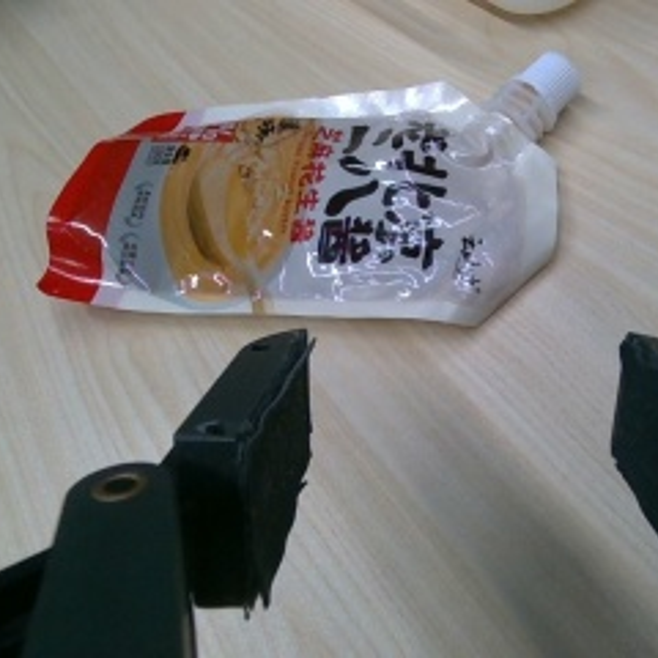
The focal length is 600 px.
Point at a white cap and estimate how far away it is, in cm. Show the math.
Position in the image: (552, 75)
Endpoints: (535, 62), (570, 97)
Size in the image = √((570 − 535)² + (97 − 62)²) = 49 px
Physical size ≈ 1.6 cm
Depth = focal length × physical size ÷ size in the image = 600 × 1.6 ÷ 49 = 19.6 cm
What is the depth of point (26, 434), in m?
0.182
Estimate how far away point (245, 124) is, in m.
0.204
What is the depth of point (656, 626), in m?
0.123
